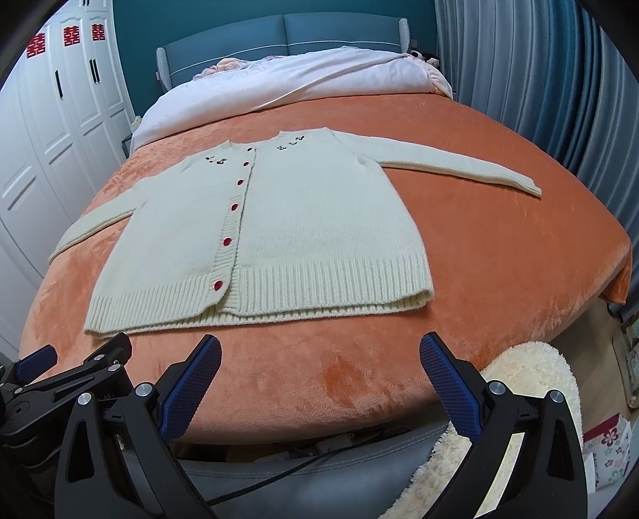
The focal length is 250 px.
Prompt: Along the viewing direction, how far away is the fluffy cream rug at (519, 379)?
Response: approximately 173mm

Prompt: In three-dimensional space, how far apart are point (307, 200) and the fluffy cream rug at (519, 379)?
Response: approximately 378mm

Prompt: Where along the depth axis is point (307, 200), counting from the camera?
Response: approximately 384mm

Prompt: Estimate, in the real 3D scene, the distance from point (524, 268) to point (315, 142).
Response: approximately 513mm

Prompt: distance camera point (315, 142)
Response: approximately 543mm

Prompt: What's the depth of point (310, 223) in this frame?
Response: approximately 345mm

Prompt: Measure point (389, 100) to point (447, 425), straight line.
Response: approximately 1218mm

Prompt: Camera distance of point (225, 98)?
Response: approximately 803mm

